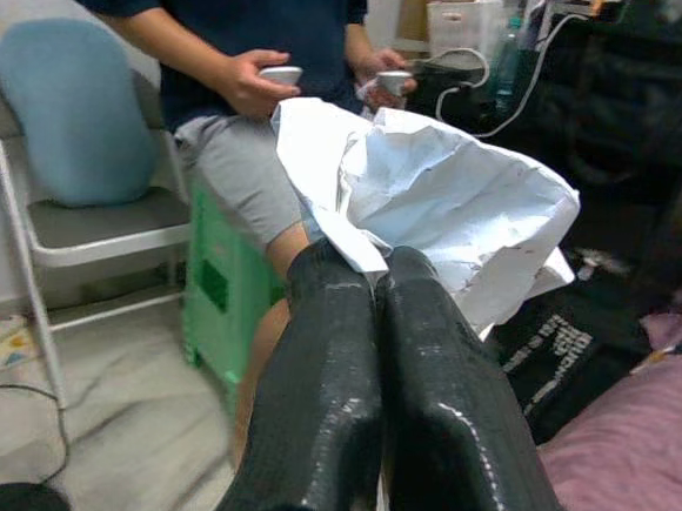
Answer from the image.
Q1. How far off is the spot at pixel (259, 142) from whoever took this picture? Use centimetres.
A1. It's 74.4 cm away.

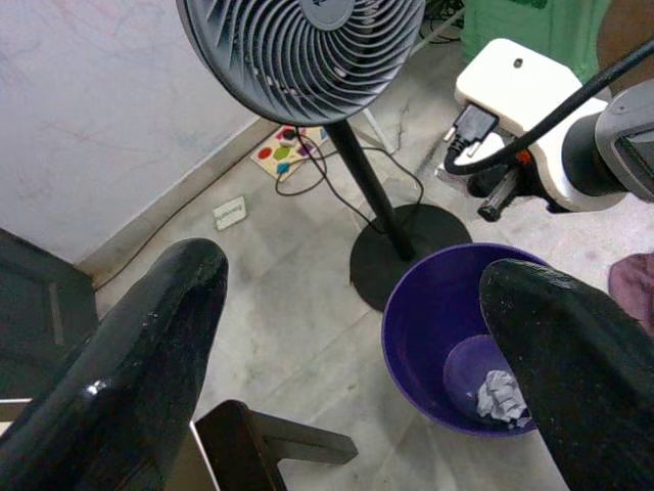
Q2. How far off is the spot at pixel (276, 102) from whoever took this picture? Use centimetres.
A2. It's 42.6 cm away.

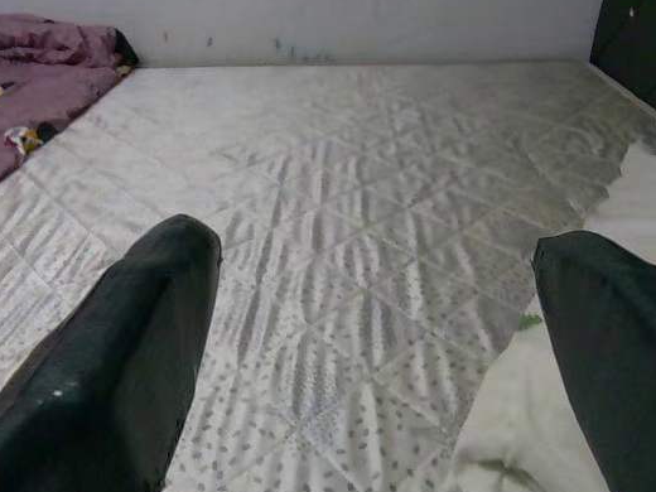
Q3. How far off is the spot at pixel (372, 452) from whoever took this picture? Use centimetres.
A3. It's 46.5 cm away.

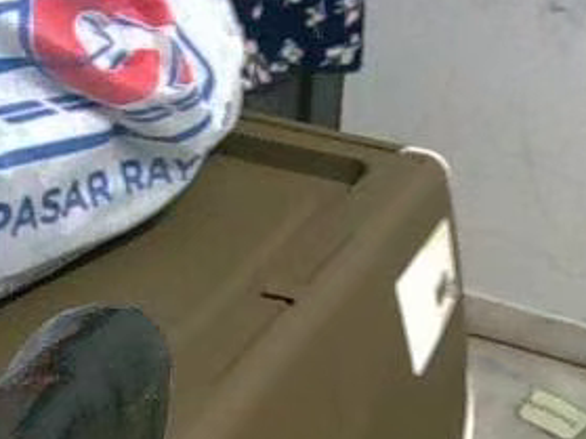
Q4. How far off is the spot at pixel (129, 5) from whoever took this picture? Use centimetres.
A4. It's 34.8 cm away.

